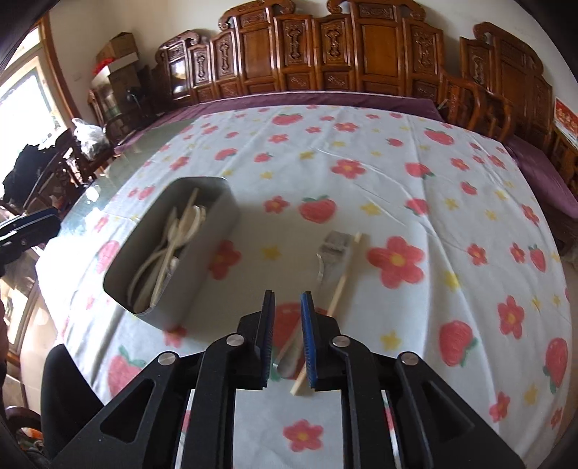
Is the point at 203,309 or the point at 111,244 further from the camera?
the point at 111,244

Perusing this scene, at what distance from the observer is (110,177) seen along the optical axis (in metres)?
0.559

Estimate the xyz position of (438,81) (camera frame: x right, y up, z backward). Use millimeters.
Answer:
(756, 815, -695)

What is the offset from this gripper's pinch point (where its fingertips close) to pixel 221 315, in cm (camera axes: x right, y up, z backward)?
(-7.3, -4.1, -9.5)

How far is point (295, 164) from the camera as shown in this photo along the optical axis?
36.8 centimetres

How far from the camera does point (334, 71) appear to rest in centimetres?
90.4

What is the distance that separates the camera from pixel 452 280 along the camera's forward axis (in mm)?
201

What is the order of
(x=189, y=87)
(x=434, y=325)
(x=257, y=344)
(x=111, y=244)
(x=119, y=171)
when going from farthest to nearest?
(x=189, y=87), (x=119, y=171), (x=111, y=244), (x=434, y=325), (x=257, y=344)

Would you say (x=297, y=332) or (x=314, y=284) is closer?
(x=297, y=332)

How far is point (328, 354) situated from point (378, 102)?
3.457ft

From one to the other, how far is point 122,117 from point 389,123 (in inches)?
71.99

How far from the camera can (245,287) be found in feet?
0.792

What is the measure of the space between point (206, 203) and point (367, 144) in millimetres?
314

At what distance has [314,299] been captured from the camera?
0.221 meters

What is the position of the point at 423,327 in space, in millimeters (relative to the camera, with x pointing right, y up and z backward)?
(135, -84, -179)

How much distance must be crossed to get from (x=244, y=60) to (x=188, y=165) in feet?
3.637

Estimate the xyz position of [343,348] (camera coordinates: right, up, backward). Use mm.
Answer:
(20, -39, -74)

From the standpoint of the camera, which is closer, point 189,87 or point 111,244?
point 111,244

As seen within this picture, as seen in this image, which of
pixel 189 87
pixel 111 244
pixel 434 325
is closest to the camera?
pixel 434 325

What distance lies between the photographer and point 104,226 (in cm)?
38.0

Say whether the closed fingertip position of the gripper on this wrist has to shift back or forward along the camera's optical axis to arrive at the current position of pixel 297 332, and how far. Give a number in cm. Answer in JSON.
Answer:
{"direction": "forward", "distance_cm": 7.0}

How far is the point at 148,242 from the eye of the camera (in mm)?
286

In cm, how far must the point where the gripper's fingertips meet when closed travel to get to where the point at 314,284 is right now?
10.6

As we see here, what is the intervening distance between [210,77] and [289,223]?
4.924ft

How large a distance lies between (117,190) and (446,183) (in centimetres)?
76.3

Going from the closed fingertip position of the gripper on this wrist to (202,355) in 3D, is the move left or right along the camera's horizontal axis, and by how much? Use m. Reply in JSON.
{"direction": "left", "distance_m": 0.033}

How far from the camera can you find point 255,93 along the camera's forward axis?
44.69 inches
